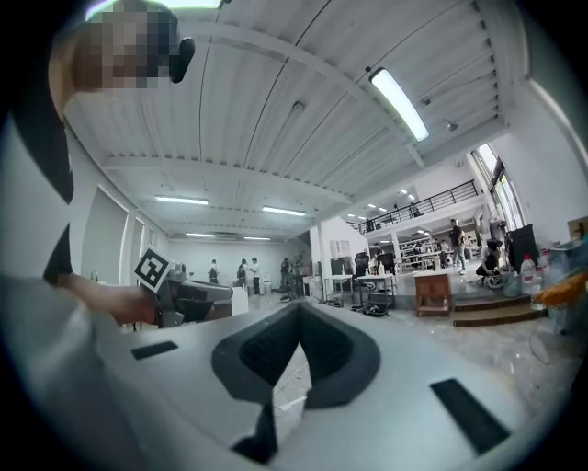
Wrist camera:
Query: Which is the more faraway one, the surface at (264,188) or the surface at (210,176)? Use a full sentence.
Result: Measured from the camera, the farther of the surface at (264,188) and the surface at (210,176) is the surface at (264,188).
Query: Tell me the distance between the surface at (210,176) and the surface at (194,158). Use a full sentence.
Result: The surface at (210,176) and the surface at (194,158) sit about 0.4 meters from each other.
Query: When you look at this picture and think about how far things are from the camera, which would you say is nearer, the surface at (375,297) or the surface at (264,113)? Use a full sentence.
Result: Comparing the surface at (375,297) with the surface at (264,113), the nearer to the camera is the surface at (264,113).
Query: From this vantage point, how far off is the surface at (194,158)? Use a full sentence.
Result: The surface at (194,158) has a depth from the camera of 1.7 meters.
